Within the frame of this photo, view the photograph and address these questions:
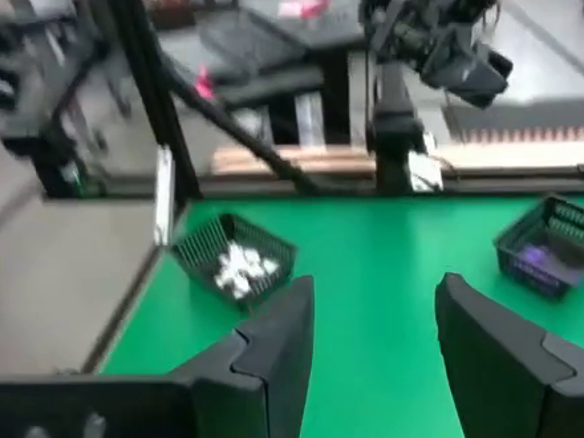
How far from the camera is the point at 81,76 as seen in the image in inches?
32.46

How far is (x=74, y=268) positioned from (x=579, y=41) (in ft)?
14.641

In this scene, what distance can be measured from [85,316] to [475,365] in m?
1.730

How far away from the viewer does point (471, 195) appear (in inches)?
27.42

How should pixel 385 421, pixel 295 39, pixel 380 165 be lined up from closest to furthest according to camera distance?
1. pixel 385 421
2. pixel 380 165
3. pixel 295 39

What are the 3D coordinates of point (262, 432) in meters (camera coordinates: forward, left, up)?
(0.058, 0.004, -0.028)

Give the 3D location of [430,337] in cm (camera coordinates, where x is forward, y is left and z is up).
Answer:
(49.9, -16.5, -14.1)

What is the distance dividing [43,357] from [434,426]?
4.727 ft

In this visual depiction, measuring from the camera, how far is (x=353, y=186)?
0.736 metres

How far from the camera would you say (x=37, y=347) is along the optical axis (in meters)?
1.513

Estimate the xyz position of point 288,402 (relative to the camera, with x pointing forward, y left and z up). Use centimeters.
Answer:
(7.4, 0.0, -3.2)

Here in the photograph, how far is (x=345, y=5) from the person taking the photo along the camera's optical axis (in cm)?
115.8

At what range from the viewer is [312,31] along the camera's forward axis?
3.434ft

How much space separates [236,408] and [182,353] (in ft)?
1.693

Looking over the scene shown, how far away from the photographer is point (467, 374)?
0.265 ft

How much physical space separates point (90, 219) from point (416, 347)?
190.8cm

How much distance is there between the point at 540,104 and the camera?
284.2cm

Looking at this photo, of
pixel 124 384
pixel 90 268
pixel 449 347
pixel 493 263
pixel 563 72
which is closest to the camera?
pixel 124 384

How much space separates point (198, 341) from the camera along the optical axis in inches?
21.30

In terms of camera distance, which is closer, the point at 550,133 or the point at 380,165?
the point at 380,165

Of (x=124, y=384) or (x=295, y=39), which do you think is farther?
(x=295, y=39)

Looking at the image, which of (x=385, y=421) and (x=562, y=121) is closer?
(x=385, y=421)

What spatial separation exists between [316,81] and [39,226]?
64.10 inches
